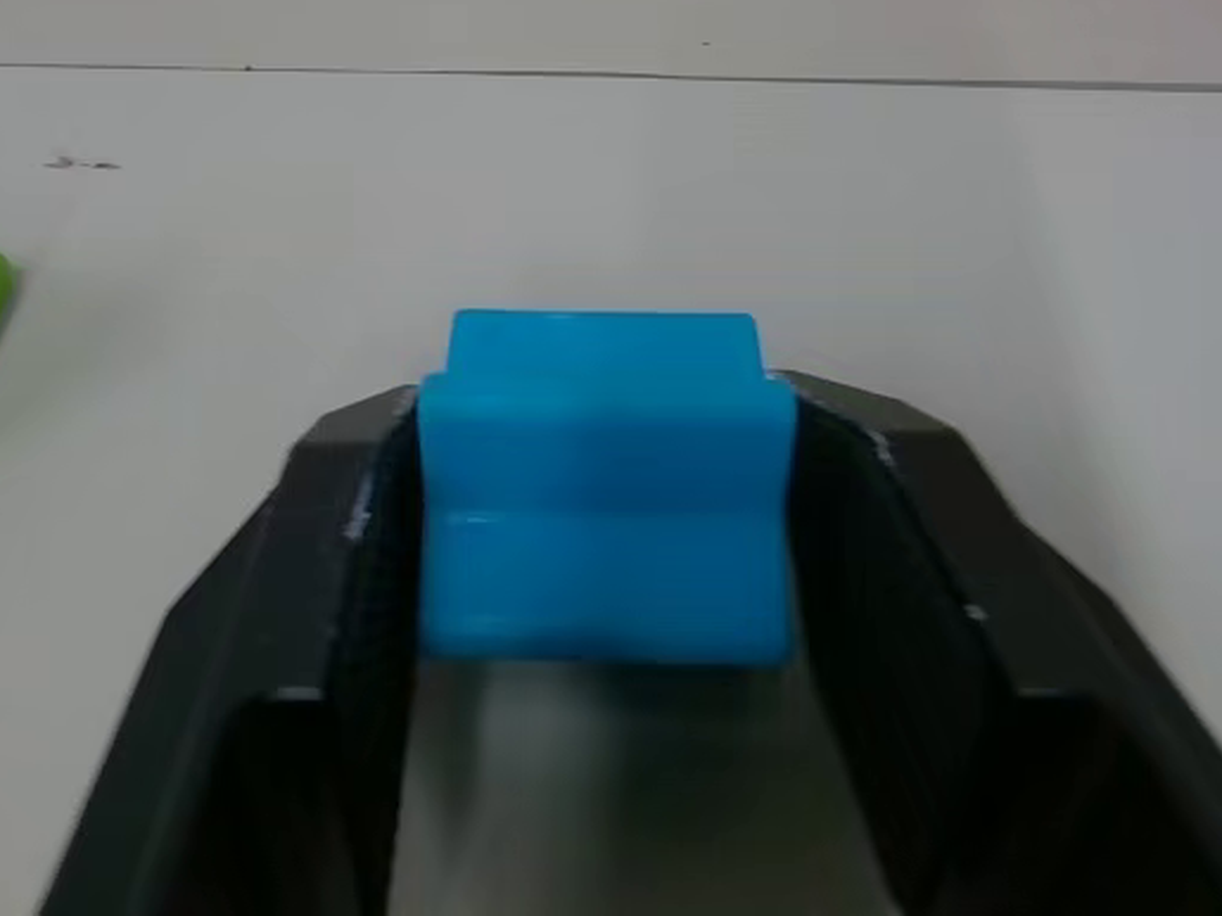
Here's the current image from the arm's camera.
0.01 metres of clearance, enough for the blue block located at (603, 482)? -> No.
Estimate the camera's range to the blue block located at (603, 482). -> Around 81 millimetres.
